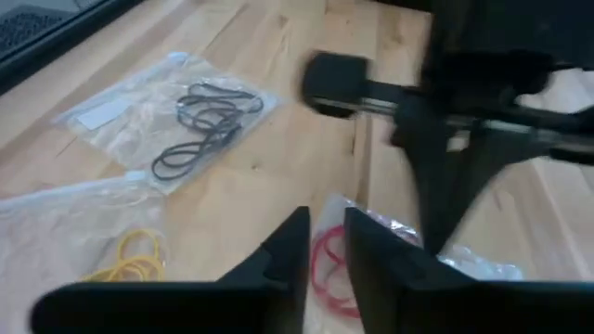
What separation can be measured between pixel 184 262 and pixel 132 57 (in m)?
0.271

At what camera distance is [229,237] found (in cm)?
21.7

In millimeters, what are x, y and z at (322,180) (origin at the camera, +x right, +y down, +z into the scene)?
(20, 9, 262)

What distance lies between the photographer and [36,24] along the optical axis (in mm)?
644

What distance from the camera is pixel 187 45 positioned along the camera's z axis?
380 mm

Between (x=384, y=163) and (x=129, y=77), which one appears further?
(x=129, y=77)

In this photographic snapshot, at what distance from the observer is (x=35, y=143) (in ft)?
0.822

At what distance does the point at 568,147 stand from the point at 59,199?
0.332 meters

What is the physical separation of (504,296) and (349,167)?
0.243 metres

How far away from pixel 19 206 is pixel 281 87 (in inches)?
9.98

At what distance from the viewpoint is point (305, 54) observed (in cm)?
40.1

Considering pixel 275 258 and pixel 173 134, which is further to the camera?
pixel 173 134

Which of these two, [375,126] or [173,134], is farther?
[375,126]

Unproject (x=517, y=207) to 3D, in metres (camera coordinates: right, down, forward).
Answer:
(0.197, 0.034, 0.269)

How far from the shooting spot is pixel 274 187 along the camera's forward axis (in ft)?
0.822

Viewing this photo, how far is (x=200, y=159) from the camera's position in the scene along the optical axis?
0.854ft

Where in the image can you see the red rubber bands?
(327, 269)

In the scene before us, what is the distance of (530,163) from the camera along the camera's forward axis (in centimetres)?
31.1
